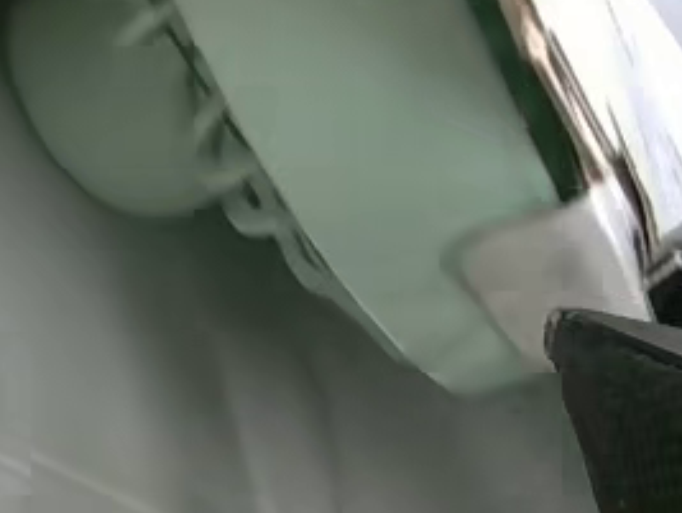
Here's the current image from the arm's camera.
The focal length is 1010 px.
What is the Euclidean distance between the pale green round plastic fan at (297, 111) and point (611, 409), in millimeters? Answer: 43 millimeters
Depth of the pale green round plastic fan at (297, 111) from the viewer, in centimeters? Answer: 10.7 centimeters
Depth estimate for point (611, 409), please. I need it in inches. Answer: 3.7 inches
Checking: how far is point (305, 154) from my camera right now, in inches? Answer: 4.3 inches
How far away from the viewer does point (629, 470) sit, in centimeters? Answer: 9.2 centimeters
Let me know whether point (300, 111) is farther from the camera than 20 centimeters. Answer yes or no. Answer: no
